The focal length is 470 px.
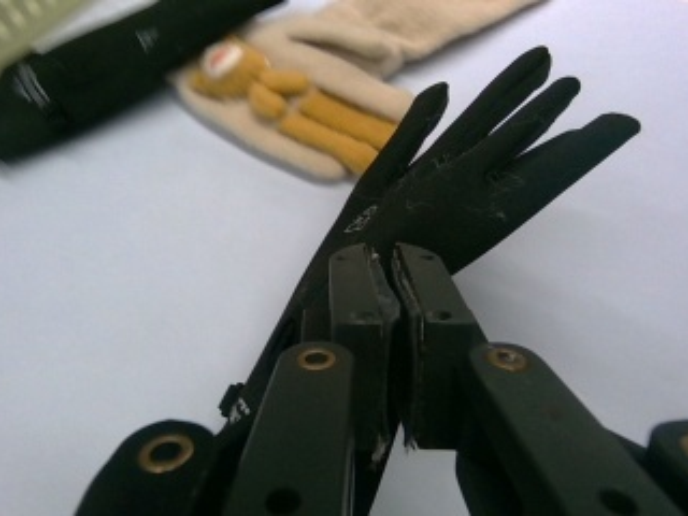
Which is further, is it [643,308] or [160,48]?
[160,48]

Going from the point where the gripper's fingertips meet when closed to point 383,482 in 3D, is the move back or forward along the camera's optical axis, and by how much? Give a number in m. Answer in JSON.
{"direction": "forward", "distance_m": 0.073}

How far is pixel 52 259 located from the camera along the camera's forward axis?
0.820ft

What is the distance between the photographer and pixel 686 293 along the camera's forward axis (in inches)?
8.10

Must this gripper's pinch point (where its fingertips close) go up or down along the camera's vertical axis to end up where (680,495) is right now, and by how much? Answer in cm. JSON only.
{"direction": "down", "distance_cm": 2.1}

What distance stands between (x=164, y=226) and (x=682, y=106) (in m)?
0.29

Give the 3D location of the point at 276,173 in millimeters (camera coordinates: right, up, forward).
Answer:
(-38, 48, 263)

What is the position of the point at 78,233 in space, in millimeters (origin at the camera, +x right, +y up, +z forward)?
(-147, 14, 257)

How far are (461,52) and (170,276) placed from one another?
0.731 feet

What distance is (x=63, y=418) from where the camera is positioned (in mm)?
206

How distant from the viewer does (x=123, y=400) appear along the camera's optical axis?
208 millimetres

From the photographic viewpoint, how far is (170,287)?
23.4 cm

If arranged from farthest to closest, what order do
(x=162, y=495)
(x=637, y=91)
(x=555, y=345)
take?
(x=637, y=91), (x=555, y=345), (x=162, y=495)

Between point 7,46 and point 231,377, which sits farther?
point 7,46

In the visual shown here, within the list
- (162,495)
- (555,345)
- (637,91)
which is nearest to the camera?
(162,495)

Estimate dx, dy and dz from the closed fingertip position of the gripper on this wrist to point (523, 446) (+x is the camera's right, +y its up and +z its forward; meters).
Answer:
(0.013, -0.016, -0.058)

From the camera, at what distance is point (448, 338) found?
7.6 cm

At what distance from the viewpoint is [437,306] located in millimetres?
81

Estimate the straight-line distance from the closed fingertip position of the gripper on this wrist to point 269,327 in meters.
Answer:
0.12

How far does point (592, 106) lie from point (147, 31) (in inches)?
10.69

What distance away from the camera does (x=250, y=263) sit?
23.6 cm

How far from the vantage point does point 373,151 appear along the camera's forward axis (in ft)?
0.81

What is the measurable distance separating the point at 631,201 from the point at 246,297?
0.644ft

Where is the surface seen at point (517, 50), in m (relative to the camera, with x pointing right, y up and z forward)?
(0.109, 0.131, 0.294)

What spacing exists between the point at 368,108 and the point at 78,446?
21.6cm

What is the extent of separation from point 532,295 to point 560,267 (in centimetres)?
2.0

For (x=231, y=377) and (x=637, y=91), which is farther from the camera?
(x=637, y=91)
